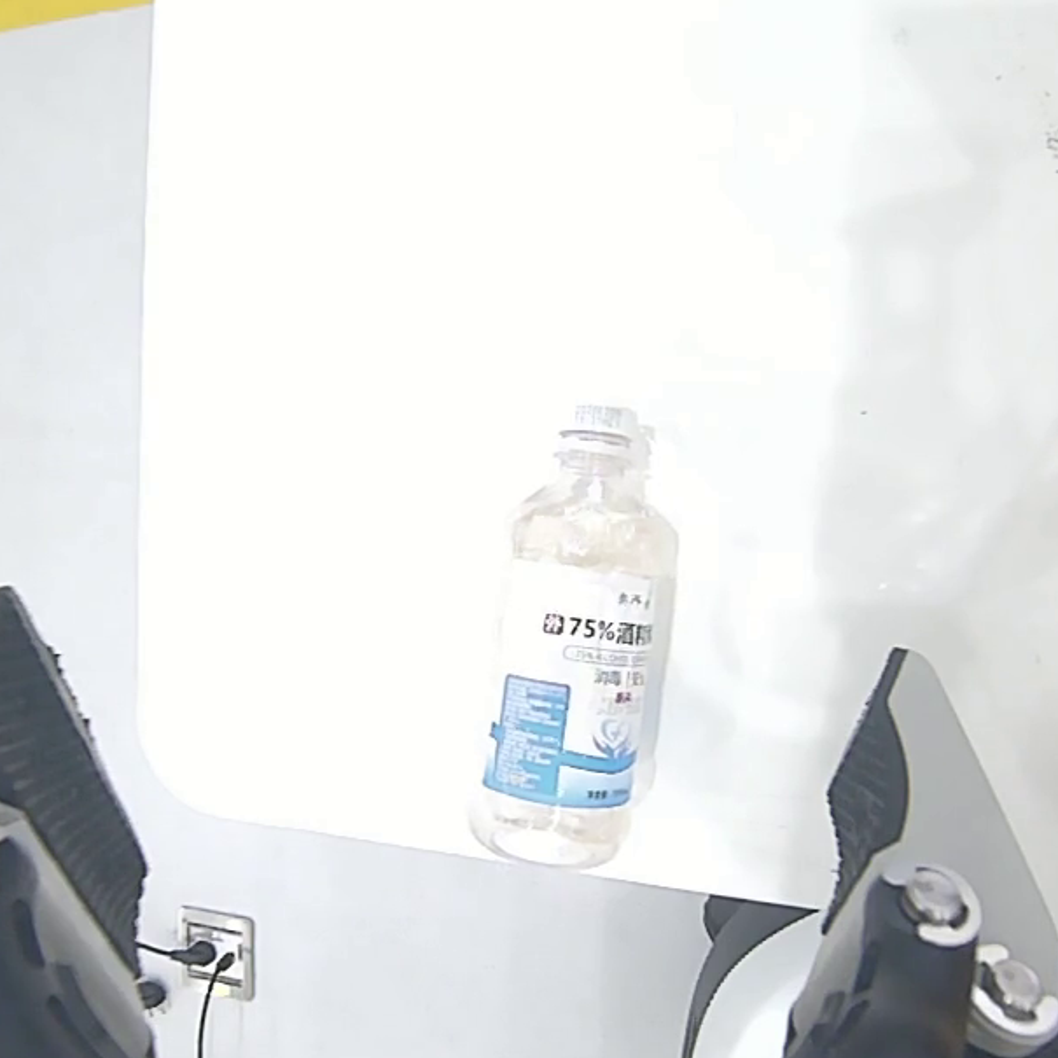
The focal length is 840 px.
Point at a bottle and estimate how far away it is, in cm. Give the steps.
Position in the image: (576, 682)
Opposite edges: (550, 863), (613, 407)
Apparent span = √((613 − 550)² + (863 − 407)²) = 460 px
Actual span ≈ 17.7 cm
Distance from the camera = focal length × actual span / apparent span = 840 × 17.7 / 460 = 32.3 cm
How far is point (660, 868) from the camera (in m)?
0.37
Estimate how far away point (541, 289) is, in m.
0.36
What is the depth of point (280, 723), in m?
0.41
